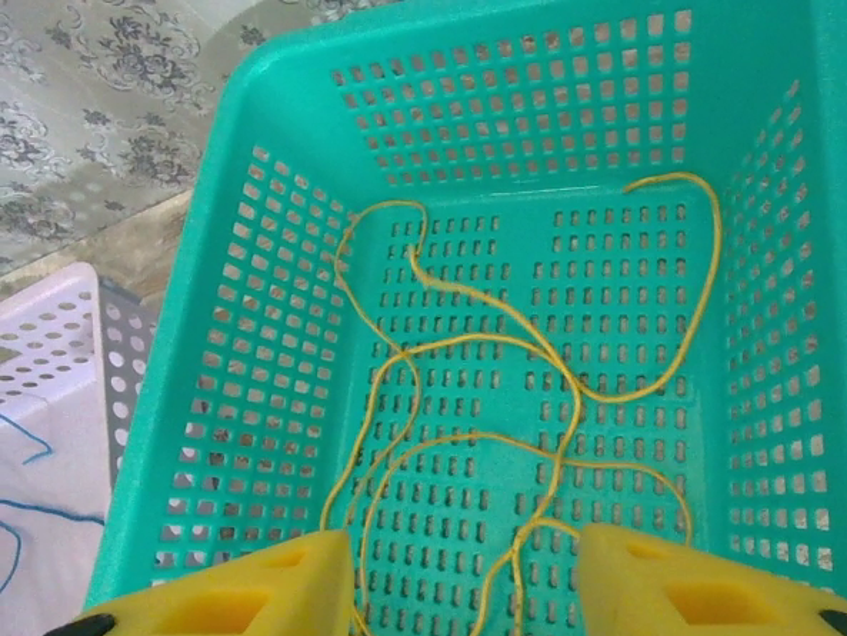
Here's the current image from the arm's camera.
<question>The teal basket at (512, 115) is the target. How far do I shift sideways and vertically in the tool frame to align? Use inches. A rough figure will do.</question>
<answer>1 inch to the right; 2 inches up.</answer>
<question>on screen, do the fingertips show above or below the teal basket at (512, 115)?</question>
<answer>In the picture, the fingertips are below the teal basket at (512, 115).</answer>
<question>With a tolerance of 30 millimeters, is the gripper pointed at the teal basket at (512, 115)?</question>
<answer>Nope.</answer>
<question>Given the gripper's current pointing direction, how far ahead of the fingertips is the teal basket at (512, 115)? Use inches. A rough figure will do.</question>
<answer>Roughly 9 inches.</answer>
